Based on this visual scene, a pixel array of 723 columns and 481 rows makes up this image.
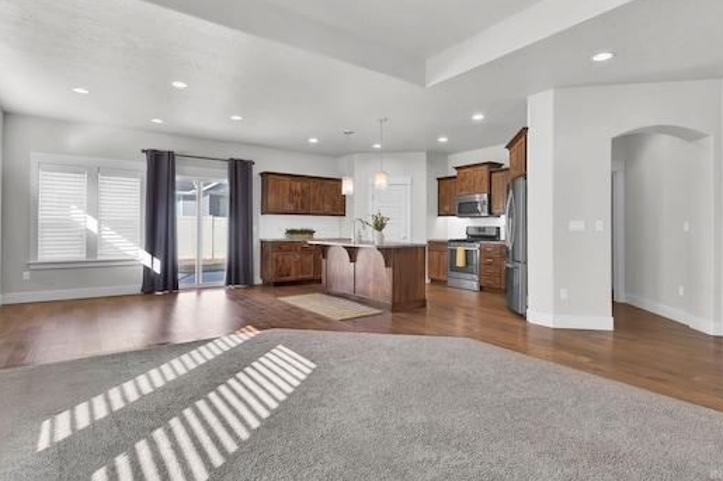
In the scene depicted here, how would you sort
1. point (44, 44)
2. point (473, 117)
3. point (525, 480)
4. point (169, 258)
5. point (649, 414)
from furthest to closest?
point (169, 258), point (473, 117), point (44, 44), point (649, 414), point (525, 480)

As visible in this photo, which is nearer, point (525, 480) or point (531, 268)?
point (525, 480)

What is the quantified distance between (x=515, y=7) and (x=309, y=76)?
2129 millimetres

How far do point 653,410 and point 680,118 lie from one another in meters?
3.43

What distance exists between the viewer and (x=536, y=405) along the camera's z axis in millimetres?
2485

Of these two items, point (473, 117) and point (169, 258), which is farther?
point (169, 258)

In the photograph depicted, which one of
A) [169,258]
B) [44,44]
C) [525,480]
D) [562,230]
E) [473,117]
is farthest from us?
[169,258]

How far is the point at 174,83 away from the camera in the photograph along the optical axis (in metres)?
4.57

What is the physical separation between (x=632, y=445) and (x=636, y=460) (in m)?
0.15

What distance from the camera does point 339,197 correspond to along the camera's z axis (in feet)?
29.3

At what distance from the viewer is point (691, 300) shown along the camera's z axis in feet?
15.1

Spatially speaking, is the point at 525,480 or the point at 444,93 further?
the point at 444,93

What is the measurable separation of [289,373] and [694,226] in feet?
15.7

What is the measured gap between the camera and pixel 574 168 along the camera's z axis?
14.5 feet

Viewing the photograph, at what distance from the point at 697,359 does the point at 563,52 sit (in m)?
2.95

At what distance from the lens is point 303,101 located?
515 cm

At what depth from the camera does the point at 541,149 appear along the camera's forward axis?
182 inches

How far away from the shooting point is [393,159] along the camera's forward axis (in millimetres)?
8518

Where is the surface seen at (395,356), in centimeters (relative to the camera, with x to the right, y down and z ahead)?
(29, 100, 346)

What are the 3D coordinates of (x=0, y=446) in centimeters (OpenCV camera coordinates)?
(-178, 101, 204)

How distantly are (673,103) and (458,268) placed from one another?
14.5 ft

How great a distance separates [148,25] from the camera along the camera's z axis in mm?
3250

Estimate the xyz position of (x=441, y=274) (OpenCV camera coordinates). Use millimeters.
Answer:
(1662, 681, 8186)
